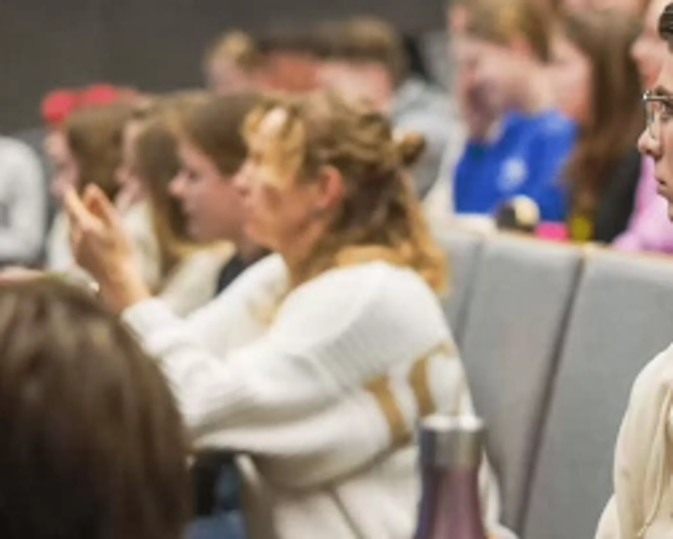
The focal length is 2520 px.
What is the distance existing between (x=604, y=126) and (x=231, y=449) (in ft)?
6.57

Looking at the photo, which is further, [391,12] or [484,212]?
[391,12]

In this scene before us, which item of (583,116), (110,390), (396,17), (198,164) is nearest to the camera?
(110,390)

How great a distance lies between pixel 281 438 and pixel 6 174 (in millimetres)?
5762

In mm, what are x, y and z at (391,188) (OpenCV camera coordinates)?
(94, -140, 4345)

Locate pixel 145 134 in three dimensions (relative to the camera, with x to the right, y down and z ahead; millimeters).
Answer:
(-416, -295, 5546)

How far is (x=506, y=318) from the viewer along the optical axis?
14.5 ft

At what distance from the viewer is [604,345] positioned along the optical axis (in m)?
3.99

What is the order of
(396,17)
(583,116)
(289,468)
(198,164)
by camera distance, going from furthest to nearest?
(396,17)
(583,116)
(198,164)
(289,468)

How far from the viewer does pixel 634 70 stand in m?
5.82

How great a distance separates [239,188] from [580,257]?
0.69m

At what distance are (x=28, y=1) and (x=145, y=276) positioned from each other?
5.67 metres

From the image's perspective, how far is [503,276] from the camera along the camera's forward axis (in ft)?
14.8

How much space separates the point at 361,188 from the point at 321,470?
500 mm

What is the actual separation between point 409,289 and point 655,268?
480mm

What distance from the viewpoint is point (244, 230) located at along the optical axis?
4.95m

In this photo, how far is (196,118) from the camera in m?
5.00

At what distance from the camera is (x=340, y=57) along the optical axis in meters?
7.75

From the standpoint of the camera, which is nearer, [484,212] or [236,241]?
[236,241]

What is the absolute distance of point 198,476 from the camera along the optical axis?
183 inches

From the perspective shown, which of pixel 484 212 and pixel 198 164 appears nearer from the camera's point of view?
pixel 198 164

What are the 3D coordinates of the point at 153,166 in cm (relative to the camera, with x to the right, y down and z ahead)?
(-40, -22, 554)

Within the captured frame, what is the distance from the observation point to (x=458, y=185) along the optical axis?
6892mm
